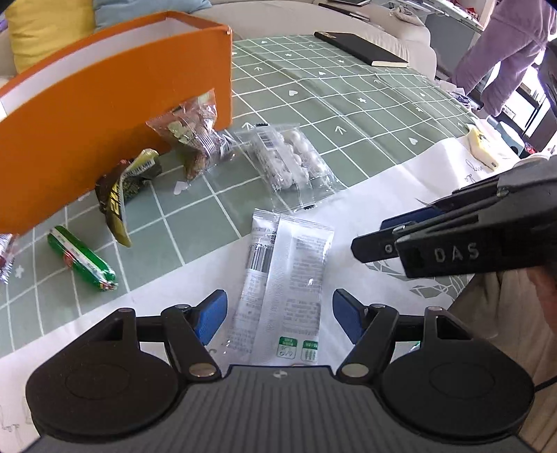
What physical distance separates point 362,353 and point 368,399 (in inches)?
0.74

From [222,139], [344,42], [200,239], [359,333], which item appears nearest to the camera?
[359,333]

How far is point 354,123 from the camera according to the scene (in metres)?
0.299

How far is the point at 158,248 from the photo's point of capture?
184 millimetres

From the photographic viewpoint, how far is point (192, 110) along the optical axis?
0.663 feet

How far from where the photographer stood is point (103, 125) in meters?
0.168

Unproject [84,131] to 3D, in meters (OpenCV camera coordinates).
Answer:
(-0.162, -0.085, 0.158)

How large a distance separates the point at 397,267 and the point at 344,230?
54 millimetres

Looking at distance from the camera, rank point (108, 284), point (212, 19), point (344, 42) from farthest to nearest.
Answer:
1. point (212, 19)
2. point (344, 42)
3. point (108, 284)

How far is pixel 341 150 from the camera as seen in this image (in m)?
0.264

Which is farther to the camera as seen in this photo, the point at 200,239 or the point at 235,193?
the point at 235,193

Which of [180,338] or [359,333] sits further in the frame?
[359,333]

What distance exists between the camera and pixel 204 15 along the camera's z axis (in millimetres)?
604

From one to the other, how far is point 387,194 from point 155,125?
22.5 cm

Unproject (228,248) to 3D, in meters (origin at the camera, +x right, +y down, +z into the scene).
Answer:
(-0.038, 0.011, 0.191)

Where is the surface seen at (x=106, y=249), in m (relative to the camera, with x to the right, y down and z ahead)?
(-0.140, 0.013, 0.177)

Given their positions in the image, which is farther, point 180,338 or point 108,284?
point 108,284

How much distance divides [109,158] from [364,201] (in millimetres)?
241

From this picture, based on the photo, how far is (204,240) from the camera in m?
0.192

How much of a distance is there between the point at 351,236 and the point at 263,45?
18.24 inches

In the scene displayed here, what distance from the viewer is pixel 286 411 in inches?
1.86

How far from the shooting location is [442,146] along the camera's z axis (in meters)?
0.302

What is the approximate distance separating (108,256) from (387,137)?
32.6 centimetres
